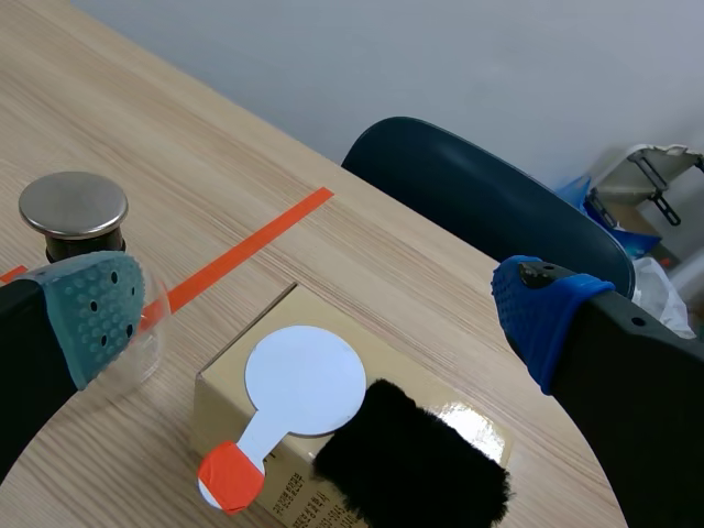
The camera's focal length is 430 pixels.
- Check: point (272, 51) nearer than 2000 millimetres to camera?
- Yes
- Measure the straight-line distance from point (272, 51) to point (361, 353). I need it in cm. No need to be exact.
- They're about 96 centimetres apart.
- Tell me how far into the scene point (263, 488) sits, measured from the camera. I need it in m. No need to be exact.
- 0.27 metres or so.
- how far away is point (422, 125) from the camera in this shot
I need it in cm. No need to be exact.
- Looks like 65 centimetres.
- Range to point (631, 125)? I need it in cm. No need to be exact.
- Point (631, 125) sits about 184 centimetres away.
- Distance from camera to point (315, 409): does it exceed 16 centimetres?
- Yes
